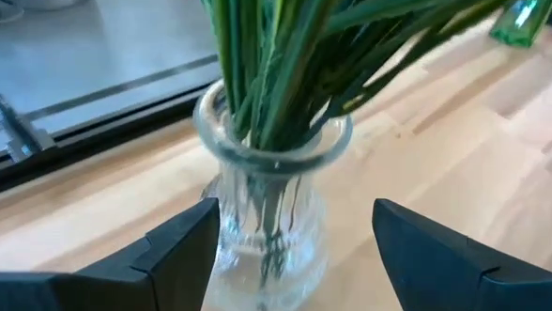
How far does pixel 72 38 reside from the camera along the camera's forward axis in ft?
6.809

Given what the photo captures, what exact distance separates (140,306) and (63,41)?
2553 mm

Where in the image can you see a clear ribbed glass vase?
[269,215]

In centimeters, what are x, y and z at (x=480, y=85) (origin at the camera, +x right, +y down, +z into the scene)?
(25.6, -8.8, 38.3)

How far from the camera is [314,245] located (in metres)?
0.210

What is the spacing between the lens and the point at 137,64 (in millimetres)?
1933

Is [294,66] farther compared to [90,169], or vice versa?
[90,169]

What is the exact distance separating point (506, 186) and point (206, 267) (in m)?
0.290

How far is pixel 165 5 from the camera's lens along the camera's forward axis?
8.331 ft

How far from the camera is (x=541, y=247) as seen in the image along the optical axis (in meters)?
0.230

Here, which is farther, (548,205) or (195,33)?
(195,33)

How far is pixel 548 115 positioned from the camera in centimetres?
35.3

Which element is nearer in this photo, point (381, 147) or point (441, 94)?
point (381, 147)

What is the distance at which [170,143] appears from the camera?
268 mm

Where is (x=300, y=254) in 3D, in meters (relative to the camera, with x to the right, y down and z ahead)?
(0.016, 0.064, 0.196)

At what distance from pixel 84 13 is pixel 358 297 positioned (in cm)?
286.5

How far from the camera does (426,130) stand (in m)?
0.314

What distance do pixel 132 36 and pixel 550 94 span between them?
7.771 feet
